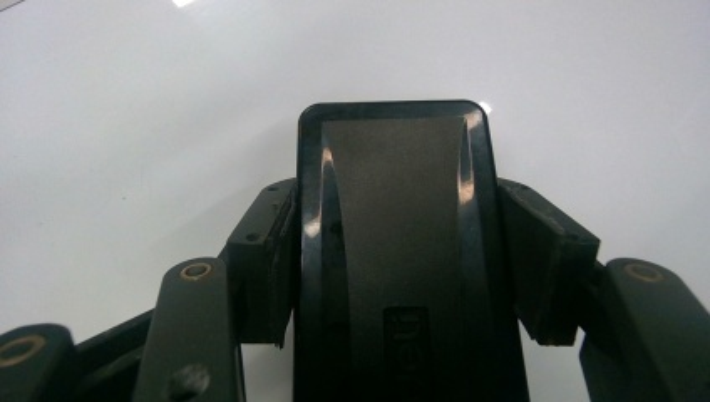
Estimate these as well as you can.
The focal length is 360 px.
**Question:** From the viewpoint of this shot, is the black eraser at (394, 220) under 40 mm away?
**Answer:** No

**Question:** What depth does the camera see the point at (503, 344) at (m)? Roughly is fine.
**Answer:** That's 0.07 m.

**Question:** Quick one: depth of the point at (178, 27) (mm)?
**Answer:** Somewhere near 151 mm.

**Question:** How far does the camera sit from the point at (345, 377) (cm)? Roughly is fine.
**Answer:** About 7 cm from the camera.

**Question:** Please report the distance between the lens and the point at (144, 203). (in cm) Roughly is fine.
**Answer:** Approximately 13 cm.

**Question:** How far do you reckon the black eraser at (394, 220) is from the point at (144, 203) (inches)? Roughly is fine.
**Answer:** I'd say 4 in.

